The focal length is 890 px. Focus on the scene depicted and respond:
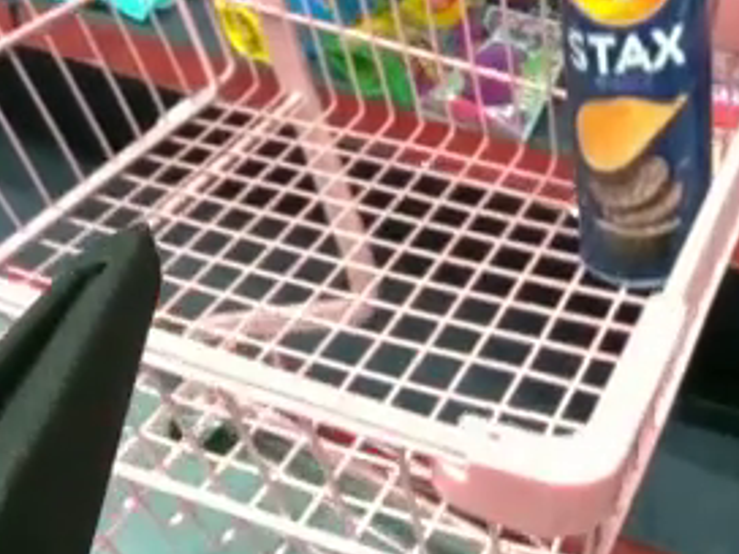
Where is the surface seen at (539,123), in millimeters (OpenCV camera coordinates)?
(141, -125, 717)

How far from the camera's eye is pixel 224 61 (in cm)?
81.1

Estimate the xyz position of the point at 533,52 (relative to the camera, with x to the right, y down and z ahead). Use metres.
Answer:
(0.140, -0.188, 0.737)

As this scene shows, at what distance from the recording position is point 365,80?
0.763 meters

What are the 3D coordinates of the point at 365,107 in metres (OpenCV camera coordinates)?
(-0.001, -0.139, 0.732)

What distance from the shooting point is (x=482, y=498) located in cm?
24.0

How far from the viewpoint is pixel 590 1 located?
0.346 m

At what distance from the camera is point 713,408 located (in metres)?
0.926

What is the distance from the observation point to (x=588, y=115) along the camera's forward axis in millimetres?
380

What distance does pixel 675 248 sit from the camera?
0.406 meters

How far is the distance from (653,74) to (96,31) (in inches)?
26.79

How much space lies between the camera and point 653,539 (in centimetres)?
86.1

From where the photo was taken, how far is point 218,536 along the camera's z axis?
0.993m
